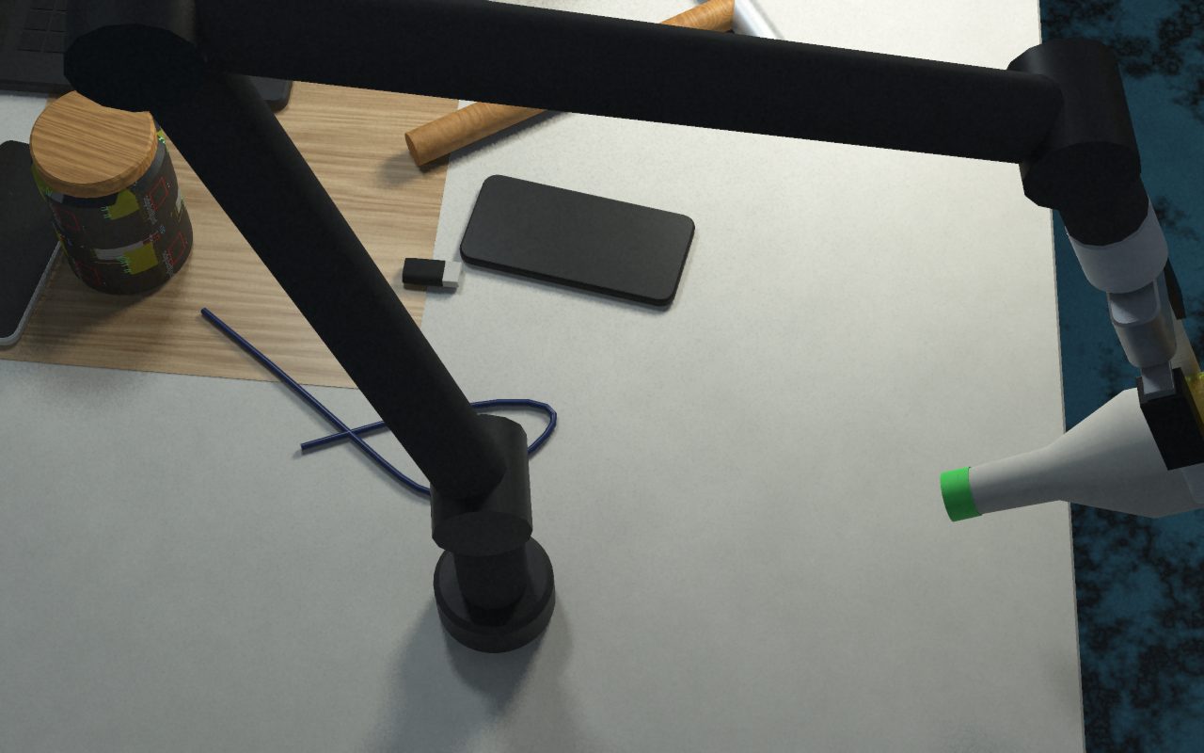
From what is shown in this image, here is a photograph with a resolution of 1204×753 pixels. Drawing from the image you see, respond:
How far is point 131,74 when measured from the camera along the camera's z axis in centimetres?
91.0

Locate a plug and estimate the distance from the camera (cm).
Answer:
(432, 272), 154.7 cm

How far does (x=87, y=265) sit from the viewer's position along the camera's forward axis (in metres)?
1.523

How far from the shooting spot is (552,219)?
5.148 ft

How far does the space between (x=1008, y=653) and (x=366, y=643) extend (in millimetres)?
398

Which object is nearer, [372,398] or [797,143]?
[372,398]

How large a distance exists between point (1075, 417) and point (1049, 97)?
144.8 centimetres

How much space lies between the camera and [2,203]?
158.5 centimetres

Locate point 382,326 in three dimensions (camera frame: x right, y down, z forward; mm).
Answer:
(-107, -25, 1117)

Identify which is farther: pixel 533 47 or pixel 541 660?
pixel 541 660

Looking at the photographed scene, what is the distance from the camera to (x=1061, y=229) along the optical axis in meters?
2.600

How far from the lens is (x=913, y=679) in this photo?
4.602 ft

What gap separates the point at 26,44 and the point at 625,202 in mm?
454

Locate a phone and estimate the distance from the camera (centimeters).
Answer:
(578, 240), 156.0 centimeters

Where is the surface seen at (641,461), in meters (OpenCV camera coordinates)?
(0.025, 0.055, 1.482)

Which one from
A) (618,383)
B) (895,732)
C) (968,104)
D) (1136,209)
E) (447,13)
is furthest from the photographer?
(618,383)

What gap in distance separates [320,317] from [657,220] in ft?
1.669

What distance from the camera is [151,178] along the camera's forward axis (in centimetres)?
146.8

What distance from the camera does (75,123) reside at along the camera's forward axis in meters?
1.467
